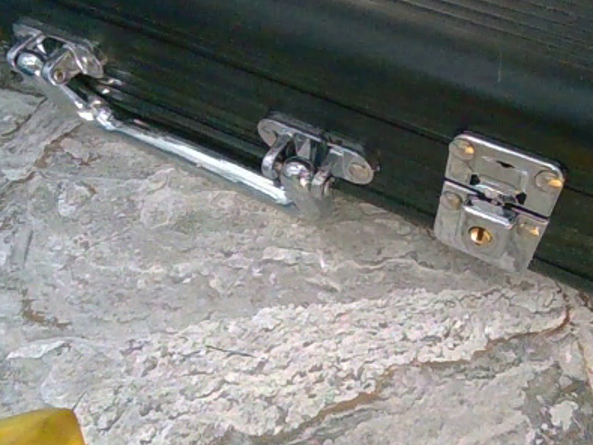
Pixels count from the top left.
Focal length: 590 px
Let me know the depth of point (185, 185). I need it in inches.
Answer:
The camera is 7.9 inches from point (185, 185).
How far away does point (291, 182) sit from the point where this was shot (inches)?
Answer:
It's roughly 6.2 inches from the lens.
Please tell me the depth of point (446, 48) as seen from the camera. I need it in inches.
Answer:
Around 5.1 inches.
